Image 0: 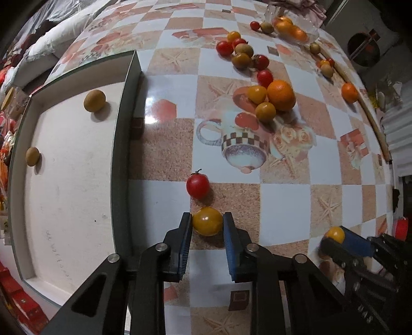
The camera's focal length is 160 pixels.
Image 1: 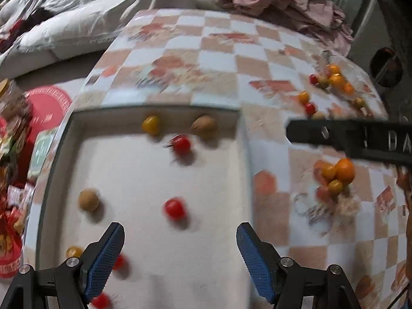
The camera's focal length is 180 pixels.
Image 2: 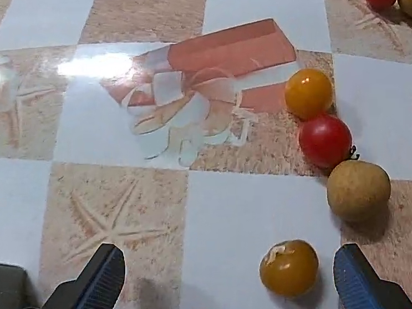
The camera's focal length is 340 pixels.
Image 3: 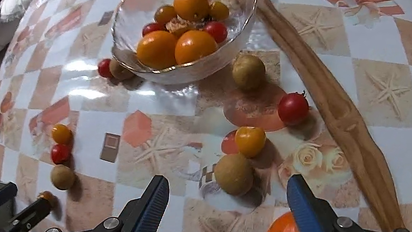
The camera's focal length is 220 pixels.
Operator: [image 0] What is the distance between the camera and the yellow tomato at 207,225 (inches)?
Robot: 4.6 in.
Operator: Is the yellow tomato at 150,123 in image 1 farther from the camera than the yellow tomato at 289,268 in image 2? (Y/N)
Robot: Y.
